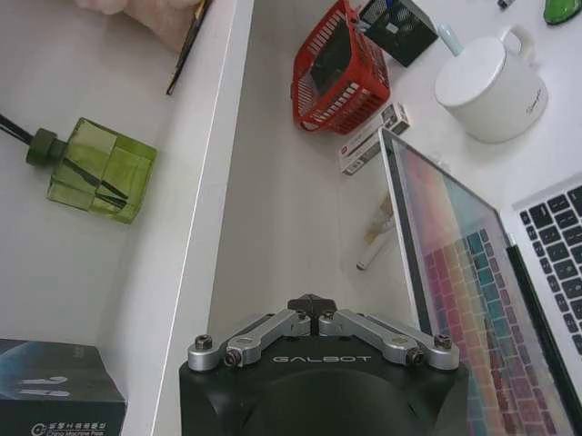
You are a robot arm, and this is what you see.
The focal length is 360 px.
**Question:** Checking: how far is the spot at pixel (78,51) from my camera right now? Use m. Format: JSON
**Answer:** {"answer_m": 0.489}

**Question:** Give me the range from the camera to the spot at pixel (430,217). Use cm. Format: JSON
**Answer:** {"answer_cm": 28.0}

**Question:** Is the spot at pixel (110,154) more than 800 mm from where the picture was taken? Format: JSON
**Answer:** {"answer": false}

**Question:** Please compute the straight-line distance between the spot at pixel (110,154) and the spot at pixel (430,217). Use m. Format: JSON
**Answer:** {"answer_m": 0.345}

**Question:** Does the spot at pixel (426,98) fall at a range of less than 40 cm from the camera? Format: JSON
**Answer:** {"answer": false}

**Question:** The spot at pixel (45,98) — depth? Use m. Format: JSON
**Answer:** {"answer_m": 0.429}

